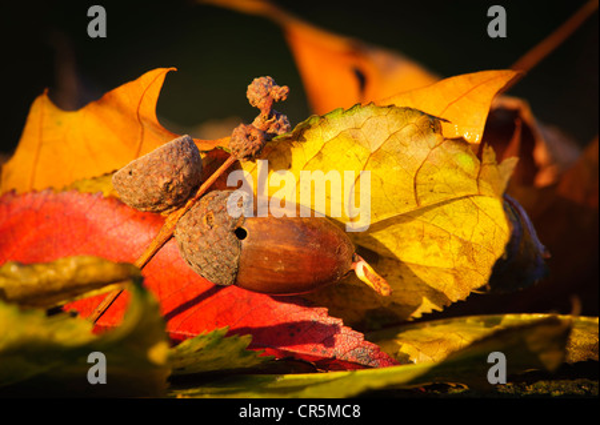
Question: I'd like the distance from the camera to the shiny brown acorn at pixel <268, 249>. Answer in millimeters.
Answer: 122 mm

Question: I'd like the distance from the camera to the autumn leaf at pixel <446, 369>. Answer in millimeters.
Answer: 112 mm

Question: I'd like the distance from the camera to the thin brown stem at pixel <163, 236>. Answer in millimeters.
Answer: 125 mm

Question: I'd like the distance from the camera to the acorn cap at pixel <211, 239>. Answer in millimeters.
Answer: 122 mm

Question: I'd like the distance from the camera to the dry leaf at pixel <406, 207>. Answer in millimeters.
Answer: 128 mm

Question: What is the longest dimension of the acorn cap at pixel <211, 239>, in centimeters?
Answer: 1.3 cm

